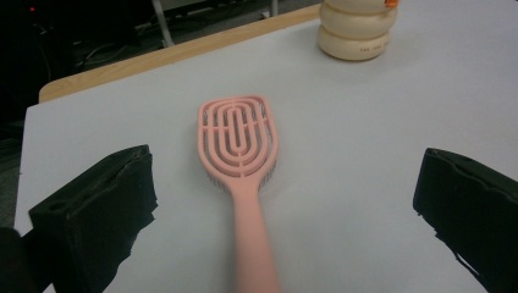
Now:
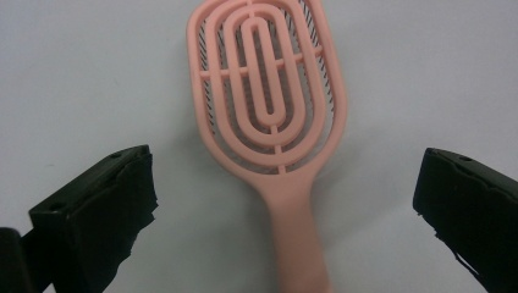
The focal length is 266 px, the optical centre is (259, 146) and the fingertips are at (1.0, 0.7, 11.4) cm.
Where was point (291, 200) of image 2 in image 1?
[247, 192]
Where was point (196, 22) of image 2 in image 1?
[203, 108]
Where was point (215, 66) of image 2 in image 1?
[211, 125]
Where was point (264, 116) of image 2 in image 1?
[234, 148]
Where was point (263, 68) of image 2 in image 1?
[236, 128]
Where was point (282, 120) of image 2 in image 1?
[244, 150]
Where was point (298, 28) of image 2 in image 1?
[256, 111]
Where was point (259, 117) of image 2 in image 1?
[232, 148]
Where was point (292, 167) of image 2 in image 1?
[248, 174]
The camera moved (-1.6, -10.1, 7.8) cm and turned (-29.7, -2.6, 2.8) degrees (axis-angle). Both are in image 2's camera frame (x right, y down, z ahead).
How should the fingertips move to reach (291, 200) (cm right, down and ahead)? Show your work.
Match in image 1: (247, 192)
Lens distortion: small
Without the rotation = (247, 192) rotated by (29.7, 2.6, -2.8) degrees = (258, 50)
Shift in y = 50 - 200 = -150 px
Pixels from centre = 50 - 146 = -96 px
Depth = (focal length * move down - pixels from centre * move ahead) / shift = (266 * (-10.1) - (-96) * 7.8) / (-150) = (-2686.6 - (-748.8)) / (-150) = -1937.8 / (-150) = 12.9 cm
Right of the camera = (x - centre x) * depth / focal length = (291 - 259) * 12.9 / 266 = 1.6 cm
Down from the camera = (y - centre y) * depth / focal length = (200 - 146) * 12.9 / 266 = 2.6 cm
From the fingertips = (right, down, depth) - fingertips = (1.6, 2.6, 12.9) - (1.0, 0.7, 11.4) = (0.6, 1.9, 1.5) cm
Between the fingers? no
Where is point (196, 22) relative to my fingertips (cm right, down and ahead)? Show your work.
Match in image 1: (203, 108)
Lens distortion: small
Without the rotation = (203, 108) rotated by (29.7, 2.6, -2.8) degrees = (197, -55)
Shift in y = -55 - 22 = -77 px
Pixels from centre = -55 - 146 = -201 px
Depth = (focal length * move down - pixels from centre * move ahead) / shift = (266 * (-10.1) - (-201) * 7.8) / (-77) = (-2686.6 - (-1567.8)) / (-77) = -1118.8 / (-77) = 14.5 cm
Right of the camera = (x - centre x) * depth / focal length = (196 - 259) * 14.5 / 266 = -3.4 cm
Down from the camera = (y - centre y) * depth / focal length = (22 - 146) * 14.5 / 266 = -6.8 cm
From the fingertips = (right, down, depth) - fingertips = (-3.4, -6.8, 14.5) - (1.0, 0.7, 11.4) = (-4.4, -7.5, 3.1) cm
Between the fingers? no
